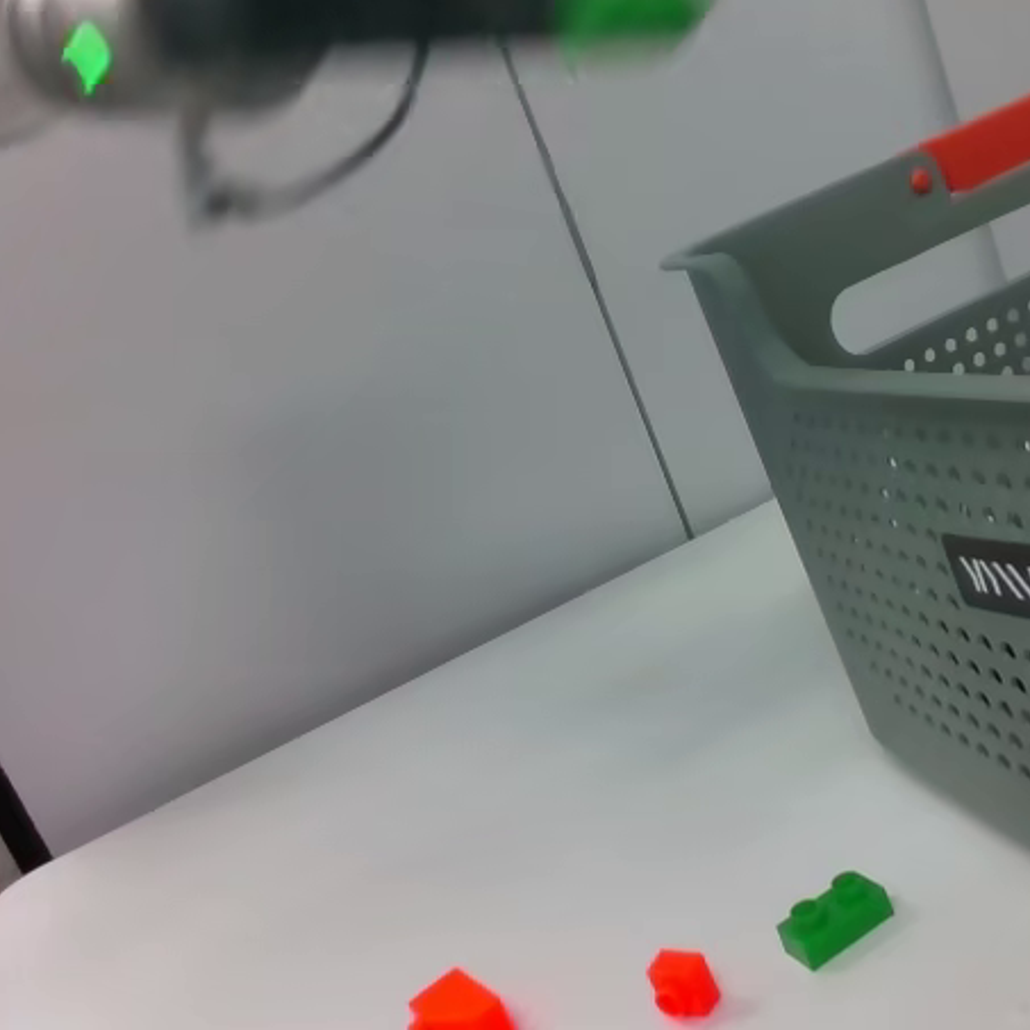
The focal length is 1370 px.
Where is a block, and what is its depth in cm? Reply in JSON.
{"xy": [824, 926], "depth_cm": 40.8}
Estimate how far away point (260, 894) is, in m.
0.586
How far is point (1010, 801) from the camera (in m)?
0.407
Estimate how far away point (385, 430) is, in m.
0.762
